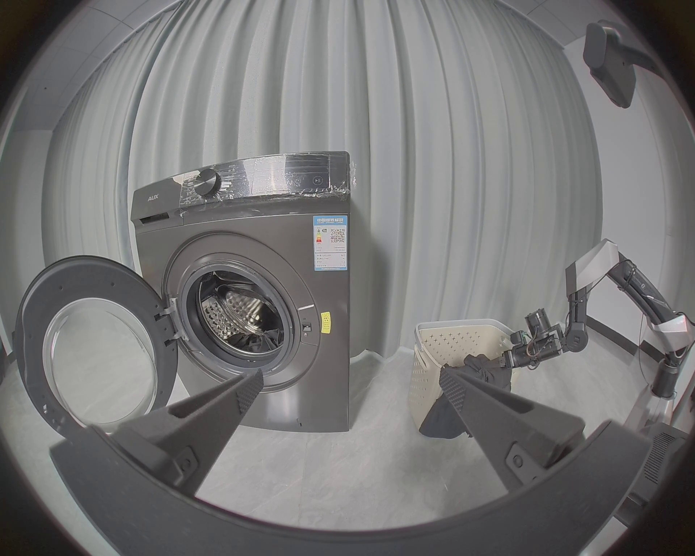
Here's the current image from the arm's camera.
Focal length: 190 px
<question>The spot at pixel (505, 281) is how far from the camera?</question>
<answer>91.3 centimetres</answer>
<question>The spot at pixel (426, 137) is how far from the camera?</question>
<answer>69.5 centimetres</answer>
<question>The spot at pixel (436, 202) is how far from the camera?</question>
<answer>76.4 centimetres</answer>
<question>The spot at pixel (257, 160) is how far from the camera?</question>
<answer>32.0 centimetres</answer>
<question>The spot at pixel (479, 370) is how far from the camera?</question>
<answer>40.2 centimetres</answer>
<question>The spot at pixel (317, 257) is how far from the camera?</question>
<answer>37.8 centimetres</answer>
<question>What's the range from the camera to the spot at pixel (215, 232)?</question>
<answer>35.5 centimetres</answer>
